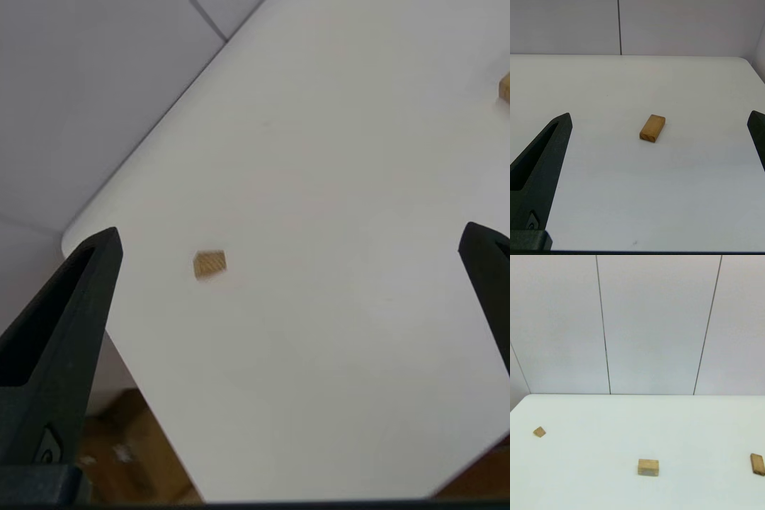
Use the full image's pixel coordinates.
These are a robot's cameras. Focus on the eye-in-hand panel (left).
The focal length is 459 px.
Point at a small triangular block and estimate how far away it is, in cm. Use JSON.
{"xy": [210, 263], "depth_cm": 59.9}
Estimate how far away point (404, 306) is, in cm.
48.8
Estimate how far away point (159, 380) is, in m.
0.605
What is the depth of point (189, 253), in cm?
62.6
